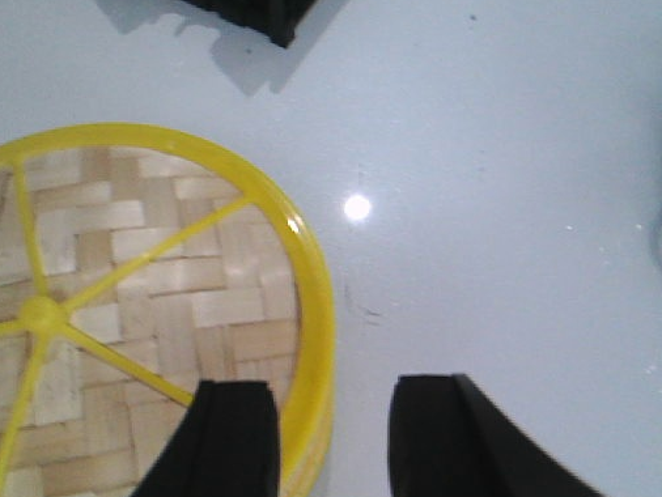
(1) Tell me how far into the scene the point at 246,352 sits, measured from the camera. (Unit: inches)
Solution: 10in or so.
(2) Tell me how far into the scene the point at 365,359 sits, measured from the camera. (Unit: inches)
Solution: 16in or so.
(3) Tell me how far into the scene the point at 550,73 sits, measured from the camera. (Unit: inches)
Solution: 20in or so.
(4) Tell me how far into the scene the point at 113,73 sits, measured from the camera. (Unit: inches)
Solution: 20in or so.
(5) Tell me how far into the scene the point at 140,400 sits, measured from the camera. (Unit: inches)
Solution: 10in or so.
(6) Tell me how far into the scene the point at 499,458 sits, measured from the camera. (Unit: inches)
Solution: 3in or so.
